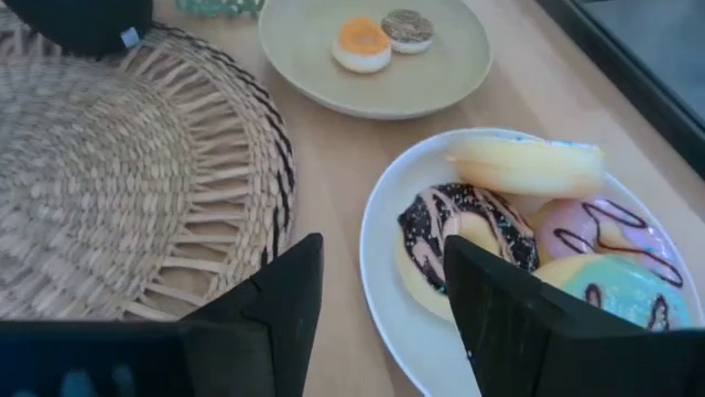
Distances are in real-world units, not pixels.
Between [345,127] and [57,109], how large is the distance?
0.20 metres

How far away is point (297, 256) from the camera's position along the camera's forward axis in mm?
86

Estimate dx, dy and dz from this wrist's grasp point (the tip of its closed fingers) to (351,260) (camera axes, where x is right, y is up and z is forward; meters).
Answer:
(-0.010, -0.020, 0.110)

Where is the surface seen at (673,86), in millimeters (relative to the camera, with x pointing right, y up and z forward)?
(275, 94, 302)

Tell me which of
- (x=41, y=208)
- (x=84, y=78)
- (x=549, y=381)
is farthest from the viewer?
(x=84, y=78)

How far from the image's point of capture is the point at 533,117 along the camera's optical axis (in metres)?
0.30

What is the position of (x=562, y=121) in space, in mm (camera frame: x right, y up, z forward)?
(177, 63, 298)

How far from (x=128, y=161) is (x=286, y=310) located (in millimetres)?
220

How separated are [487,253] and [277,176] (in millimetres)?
175

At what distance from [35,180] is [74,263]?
0.07 metres

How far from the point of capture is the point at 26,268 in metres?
0.19

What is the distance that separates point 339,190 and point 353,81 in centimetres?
10.4

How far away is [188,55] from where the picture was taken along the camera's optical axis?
29.5 centimetres

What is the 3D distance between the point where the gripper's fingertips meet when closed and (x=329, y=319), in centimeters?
10.6

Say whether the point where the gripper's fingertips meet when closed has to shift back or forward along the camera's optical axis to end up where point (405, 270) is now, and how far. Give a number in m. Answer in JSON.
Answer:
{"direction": "forward", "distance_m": 0.083}

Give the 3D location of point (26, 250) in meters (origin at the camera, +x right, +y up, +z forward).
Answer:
(-0.182, -0.030, 0.199)

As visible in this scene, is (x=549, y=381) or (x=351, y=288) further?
(x=351, y=288)

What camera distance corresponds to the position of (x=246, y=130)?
260 millimetres

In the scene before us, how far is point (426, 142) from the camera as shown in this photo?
0.24 m

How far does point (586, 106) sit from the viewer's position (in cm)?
31.0

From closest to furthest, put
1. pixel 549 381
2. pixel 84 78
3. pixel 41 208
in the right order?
1. pixel 549 381
2. pixel 41 208
3. pixel 84 78

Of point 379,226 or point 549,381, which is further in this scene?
point 379,226

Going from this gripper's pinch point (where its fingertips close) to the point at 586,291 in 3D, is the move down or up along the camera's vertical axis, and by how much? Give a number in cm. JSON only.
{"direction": "down", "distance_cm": 2.3}

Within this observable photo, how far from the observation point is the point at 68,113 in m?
0.25

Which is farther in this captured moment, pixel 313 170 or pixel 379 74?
pixel 379 74

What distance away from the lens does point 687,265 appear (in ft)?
0.78

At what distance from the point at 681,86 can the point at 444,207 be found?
0.883 feet
